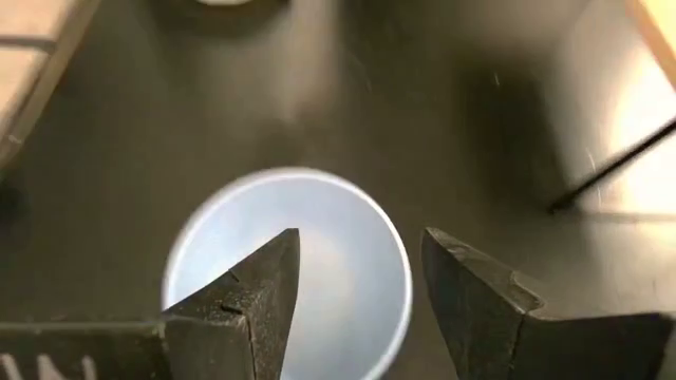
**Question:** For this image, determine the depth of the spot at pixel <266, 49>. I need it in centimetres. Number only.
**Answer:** 40.3

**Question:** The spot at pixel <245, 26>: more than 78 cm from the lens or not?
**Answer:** No

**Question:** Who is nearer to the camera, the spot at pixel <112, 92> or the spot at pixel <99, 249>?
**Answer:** spot at pixel <99, 249>

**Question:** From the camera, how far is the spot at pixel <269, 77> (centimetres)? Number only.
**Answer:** 38.2

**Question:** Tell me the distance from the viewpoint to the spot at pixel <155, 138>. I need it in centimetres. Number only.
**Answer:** 33.9

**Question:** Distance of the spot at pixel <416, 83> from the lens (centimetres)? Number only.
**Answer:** 38.4

